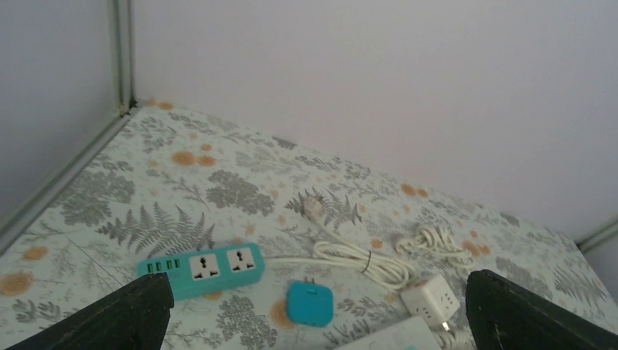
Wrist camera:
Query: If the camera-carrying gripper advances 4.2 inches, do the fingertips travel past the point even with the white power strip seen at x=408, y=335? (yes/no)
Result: No.
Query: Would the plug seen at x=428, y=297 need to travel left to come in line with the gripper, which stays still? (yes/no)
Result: Yes.
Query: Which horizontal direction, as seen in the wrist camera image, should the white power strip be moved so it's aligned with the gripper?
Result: left
